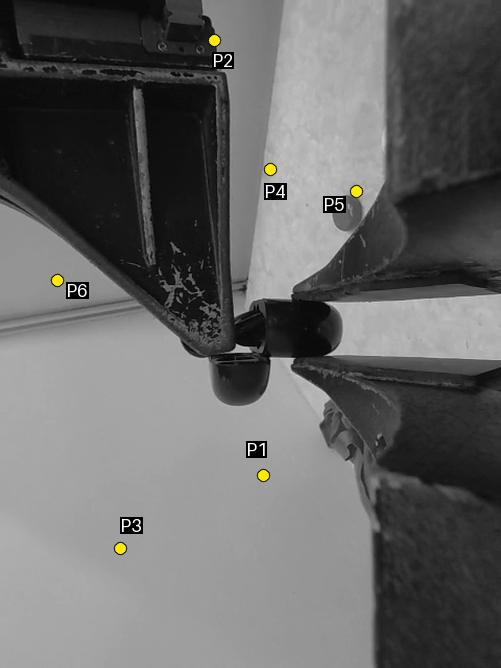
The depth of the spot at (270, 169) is 75.8 centimeters.
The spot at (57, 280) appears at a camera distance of 83.9 centimeters.
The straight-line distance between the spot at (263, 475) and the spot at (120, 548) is 24.1 centimeters.
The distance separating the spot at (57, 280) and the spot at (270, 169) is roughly 48.5 centimeters.
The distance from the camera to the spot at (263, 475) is 67.9 centimeters.
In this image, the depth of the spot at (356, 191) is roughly 55.8 centimeters.
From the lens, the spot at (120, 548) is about 56.3 centimeters away.
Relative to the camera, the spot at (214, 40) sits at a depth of 10.6 centimeters.
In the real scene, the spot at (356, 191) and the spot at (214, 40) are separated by 49.1 centimeters, point to point.
